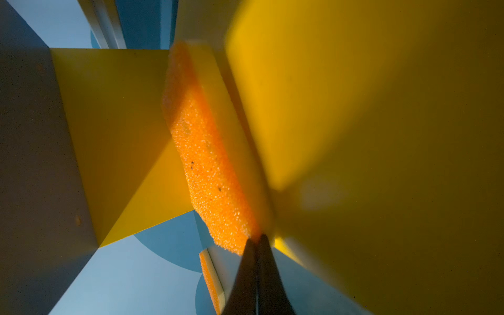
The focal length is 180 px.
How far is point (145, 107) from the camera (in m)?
0.207
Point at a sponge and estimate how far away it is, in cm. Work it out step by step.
Pixel: (228, 190)
Endpoints: (171, 47), (247, 239)
Apparent span = sqrt((247 - 171)^2 + (239 - 47)^2) = 206 px
Actual span ≈ 10.2 cm
Distance from the camera = focal length * actual span / apparent span = 180 * 10.2 / 206 = 8.9 cm
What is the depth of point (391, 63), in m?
0.041
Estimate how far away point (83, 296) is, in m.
0.468
